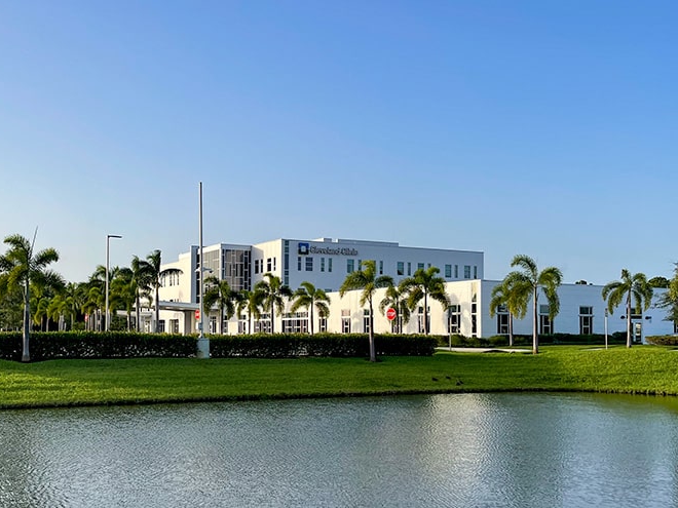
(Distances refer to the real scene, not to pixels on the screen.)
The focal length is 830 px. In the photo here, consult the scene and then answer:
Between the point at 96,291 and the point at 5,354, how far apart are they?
39087mm

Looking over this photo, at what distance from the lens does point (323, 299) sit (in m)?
67.2

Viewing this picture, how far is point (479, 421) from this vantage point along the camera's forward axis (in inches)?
849

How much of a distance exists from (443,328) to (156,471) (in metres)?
49.3

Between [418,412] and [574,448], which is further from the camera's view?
[418,412]

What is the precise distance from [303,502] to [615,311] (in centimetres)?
5355

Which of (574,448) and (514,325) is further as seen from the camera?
(514,325)

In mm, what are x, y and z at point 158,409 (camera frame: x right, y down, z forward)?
(-5131, 4446, 23797)

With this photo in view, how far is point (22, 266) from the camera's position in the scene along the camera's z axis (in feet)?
109

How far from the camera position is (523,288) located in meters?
42.2

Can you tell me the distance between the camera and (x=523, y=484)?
13363 mm

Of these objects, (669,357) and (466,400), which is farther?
(669,357)

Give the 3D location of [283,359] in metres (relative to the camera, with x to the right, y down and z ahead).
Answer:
(-2.39, 4.53, 35.66)

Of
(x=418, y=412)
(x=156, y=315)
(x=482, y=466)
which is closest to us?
(x=482, y=466)

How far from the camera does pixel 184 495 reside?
12606 mm

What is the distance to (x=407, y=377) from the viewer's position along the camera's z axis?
31.9 meters

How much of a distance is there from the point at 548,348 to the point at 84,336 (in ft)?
91.1

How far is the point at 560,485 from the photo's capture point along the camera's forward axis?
43.6 ft

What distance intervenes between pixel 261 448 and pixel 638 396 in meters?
17.2

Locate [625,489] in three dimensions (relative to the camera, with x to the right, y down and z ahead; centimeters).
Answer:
(451, 371, 1306)

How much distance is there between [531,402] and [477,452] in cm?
1059

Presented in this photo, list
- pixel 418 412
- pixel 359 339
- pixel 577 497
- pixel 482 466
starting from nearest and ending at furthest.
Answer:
pixel 577 497 → pixel 482 466 → pixel 418 412 → pixel 359 339

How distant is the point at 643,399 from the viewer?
27.8 meters
